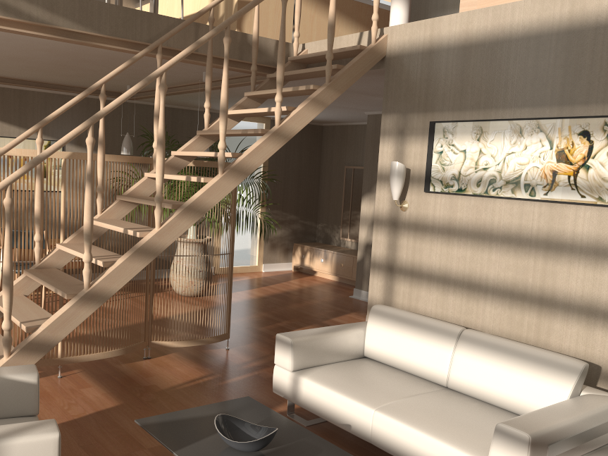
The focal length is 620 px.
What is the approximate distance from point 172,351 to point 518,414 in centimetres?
304

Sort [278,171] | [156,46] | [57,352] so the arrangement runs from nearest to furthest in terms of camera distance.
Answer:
[156,46] < [57,352] < [278,171]

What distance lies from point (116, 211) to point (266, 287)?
4279mm

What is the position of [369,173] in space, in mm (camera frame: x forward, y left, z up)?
(8005, -833, 699)

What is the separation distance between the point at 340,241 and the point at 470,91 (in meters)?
6.01

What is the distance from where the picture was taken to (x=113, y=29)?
445 cm

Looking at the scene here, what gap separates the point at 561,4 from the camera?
3.65 m

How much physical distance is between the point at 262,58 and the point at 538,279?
9.48ft

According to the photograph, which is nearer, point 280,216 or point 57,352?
point 57,352

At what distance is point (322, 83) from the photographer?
568cm

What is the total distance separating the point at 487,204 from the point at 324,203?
6.34 metres

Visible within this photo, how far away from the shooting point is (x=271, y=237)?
9.88m

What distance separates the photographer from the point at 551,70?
3694mm

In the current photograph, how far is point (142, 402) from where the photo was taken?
13.6 feet

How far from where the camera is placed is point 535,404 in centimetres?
323

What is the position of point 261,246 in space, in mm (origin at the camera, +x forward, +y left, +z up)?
(9785, 665, -288)

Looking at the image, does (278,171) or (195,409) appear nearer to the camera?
(195,409)

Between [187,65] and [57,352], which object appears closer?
[57,352]

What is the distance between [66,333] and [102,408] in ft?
2.77

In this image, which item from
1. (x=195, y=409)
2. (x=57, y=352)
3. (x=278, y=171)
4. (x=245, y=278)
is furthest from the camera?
(x=278, y=171)

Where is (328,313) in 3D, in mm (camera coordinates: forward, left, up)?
(7198, -283, -984)

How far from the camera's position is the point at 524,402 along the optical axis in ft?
10.7

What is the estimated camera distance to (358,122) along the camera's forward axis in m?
9.63
